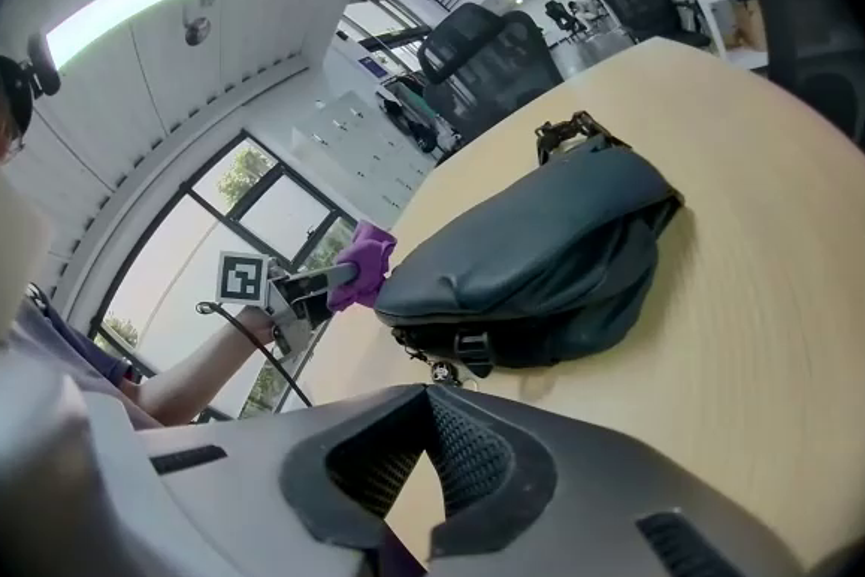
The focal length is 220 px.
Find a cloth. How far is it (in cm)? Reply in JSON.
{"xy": [362, 263], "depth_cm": 33.2}
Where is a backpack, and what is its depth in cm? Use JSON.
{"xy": [540, 269], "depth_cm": 10.7}
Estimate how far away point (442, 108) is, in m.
0.796
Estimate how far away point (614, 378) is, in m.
0.114
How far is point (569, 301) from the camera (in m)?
0.107
